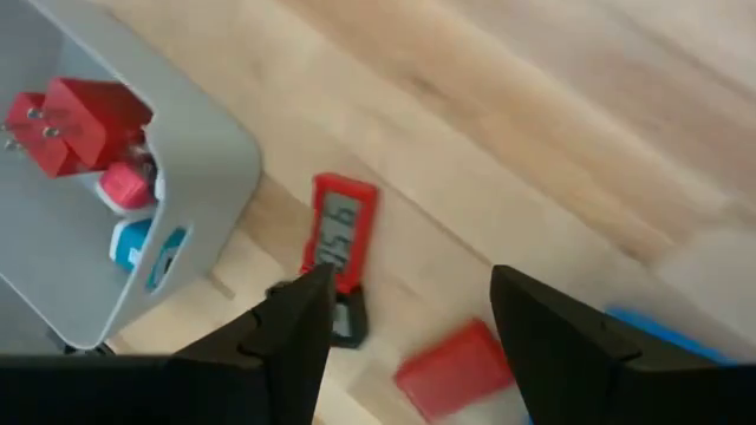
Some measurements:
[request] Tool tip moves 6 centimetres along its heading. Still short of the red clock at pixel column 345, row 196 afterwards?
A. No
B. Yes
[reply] B. Yes
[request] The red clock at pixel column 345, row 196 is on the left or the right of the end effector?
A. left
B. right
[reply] A. left
